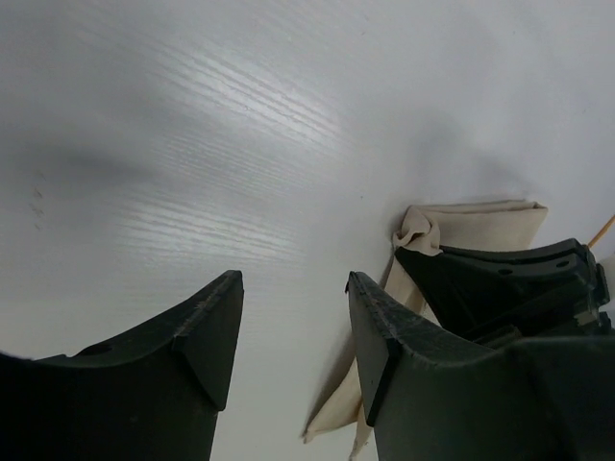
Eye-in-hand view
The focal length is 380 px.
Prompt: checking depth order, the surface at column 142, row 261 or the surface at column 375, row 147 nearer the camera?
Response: The surface at column 142, row 261.

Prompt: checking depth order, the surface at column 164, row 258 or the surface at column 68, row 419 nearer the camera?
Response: The surface at column 68, row 419.

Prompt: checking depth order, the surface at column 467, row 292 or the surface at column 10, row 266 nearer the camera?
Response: The surface at column 10, row 266.

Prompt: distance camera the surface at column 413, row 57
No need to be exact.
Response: 0.23 metres.

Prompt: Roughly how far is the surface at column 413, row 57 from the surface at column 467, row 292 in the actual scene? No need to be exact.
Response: 0.16 metres.

